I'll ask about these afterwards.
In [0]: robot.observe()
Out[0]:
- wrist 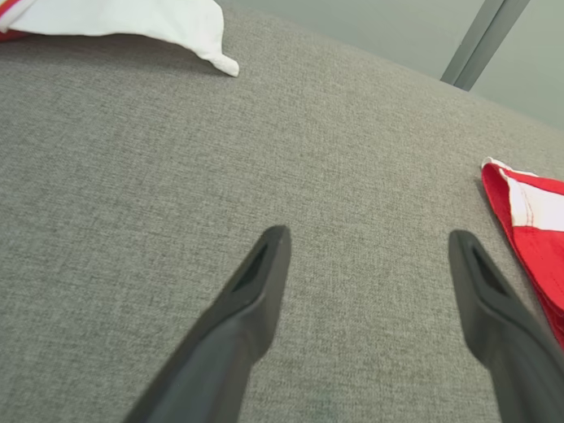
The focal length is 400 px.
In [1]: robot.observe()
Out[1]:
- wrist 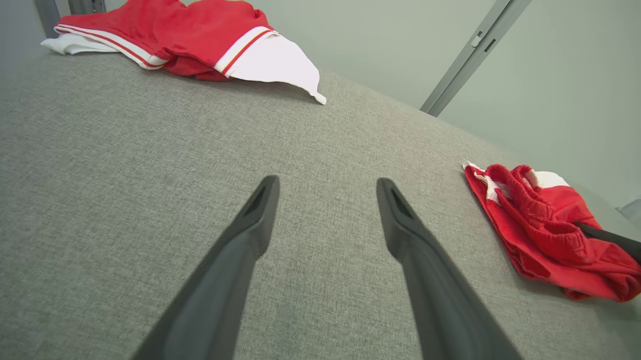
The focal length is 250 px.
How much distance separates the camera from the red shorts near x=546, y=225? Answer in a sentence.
Its depth is about 0.231 m.

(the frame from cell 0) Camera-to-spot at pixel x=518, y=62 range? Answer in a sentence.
I'd say 0.657 m.

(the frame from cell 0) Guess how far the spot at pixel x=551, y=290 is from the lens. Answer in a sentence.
That's 0.197 m.

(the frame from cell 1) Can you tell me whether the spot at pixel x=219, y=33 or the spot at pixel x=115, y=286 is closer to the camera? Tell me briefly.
The spot at pixel x=115, y=286, by the look of it.

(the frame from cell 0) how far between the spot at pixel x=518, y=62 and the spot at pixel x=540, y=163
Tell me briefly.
Just about 0.475 m.

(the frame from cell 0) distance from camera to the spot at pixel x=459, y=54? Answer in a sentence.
The camera is 0.655 m from the spot at pixel x=459, y=54.

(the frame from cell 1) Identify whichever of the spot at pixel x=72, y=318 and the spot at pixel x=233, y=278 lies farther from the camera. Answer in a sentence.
The spot at pixel x=72, y=318, it's more distant.

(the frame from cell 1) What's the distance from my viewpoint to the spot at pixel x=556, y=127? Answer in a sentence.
That's 0.743 m.

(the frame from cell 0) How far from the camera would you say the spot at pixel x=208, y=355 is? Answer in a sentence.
That's 0.074 m.

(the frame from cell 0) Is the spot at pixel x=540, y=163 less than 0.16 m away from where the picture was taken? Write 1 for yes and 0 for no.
0

